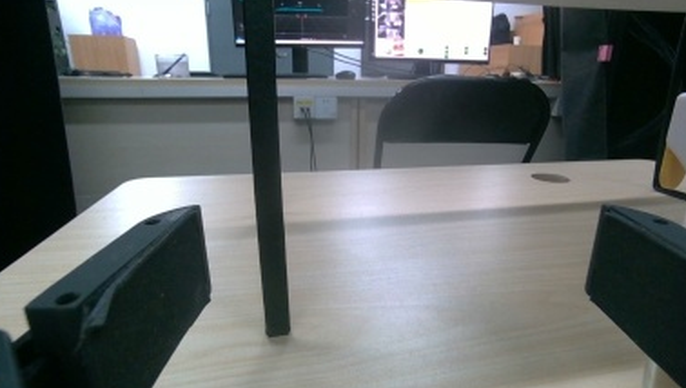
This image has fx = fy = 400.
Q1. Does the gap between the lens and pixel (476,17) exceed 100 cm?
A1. Yes.

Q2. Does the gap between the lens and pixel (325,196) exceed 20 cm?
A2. Yes.

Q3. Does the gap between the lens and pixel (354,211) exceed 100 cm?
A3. No.

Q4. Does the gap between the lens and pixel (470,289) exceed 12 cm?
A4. Yes.

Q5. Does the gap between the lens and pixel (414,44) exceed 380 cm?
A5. No.

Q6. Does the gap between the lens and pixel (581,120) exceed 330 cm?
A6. No.

